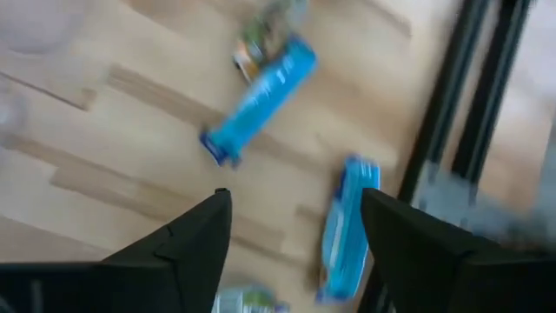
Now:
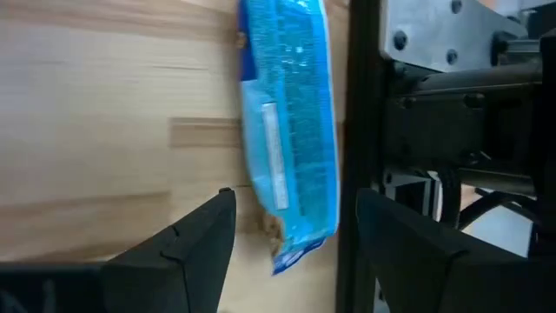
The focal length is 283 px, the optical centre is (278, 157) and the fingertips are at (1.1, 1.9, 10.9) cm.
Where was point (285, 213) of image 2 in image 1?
[334, 270]
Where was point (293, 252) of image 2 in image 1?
[330, 294]
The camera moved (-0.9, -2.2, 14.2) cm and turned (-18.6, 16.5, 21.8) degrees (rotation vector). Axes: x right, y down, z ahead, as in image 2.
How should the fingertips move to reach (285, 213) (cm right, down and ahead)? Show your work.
Match in image 1: (334, 270)
Lens distortion: small
Corrected for the turn = (334, 270) rotated by (18.6, -16.5, -21.8) degrees = (270, 161)
Parallax in y = 161 - 213 = -52 px
Pixels from centre = 161 - 157 = 4 px
Depth = (focal length · move down - pixels from centre · move ahead) / parallax = (283 · (-2.2) - 4 · 14.2) / (-52) = (-622.6 - 56.8) / (-52) = -679.4 / (-52) = 13.1 cm
Right of the camera = (x - centre x) · depth / focal length = (285 - 278) · 13.1 / 283 = 0.3 cm
Down from the camera = (y - centre y) · depth / focal length = (213 - 157) · 13.1 / 283 = 2.6 cm
From the fingertips = (right, down, depth) - fingertips = (0.3, 2.6, 13.1) - (1.1, 1.9, 10.9) = (-0.8, 0.7, 2.2) cm
If I closed now, would that point be between the fingertips? no
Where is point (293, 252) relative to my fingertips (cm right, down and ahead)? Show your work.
Match in image 1: (330, 294)
Lens distortion: small
Corrected for the turn = (330, 294) rotated by (18.6, -16.5, -21.8) degrees = (274, 182)
Parallax in y = 182 - 252 = -70 px
Pixels from centre = 182 - 157 = 25 px
Depth = (focal length · move down - pixels from centre · move ahead) / parallax = (283 · (-2.2) - 25 · 14.2) / (-70) = (-622.6 - 355) / (-70) = -977.6 / (-70) = 14.0 cm
Right of the camera = (x - centre x) · depth / focal length = (293 - 278) · 14.0 / 283 = 0.7 cm
Down from the camera = (y - centre y) · depth / focal length = (252 - 157) · 14.0 / 283 = 4.7 cm
From the fingertips = (right, down, depth) - fingertips = (0.7, 4.7, 14.0) - (1.1, 1.9, 10.9) = (-0.4, 2.8, 3.1) cm
If I closed now, would that point be between the fingertips? no
